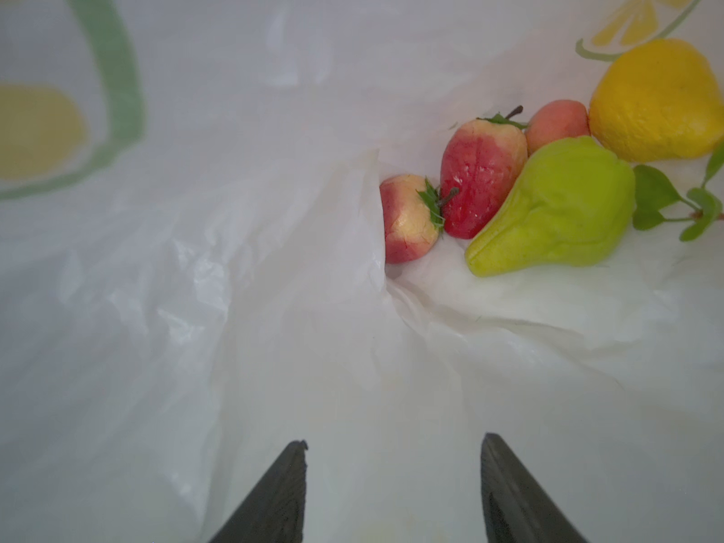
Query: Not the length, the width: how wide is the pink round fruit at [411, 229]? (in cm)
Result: I'd say 3.3 centimeters.
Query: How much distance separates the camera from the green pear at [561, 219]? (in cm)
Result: It's roughly 15.2 centimeters from the lens.
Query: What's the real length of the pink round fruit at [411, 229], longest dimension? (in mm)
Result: Around 58 millimeters, longest side.
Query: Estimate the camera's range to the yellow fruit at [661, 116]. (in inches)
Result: It's roughly 6.4 inches from the lens.
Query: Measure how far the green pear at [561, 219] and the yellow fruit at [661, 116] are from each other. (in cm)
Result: Roughly 8.1 centimeters in a straight line.
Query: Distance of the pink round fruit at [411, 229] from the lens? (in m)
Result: It's roughly 0.214 meters from the lens.
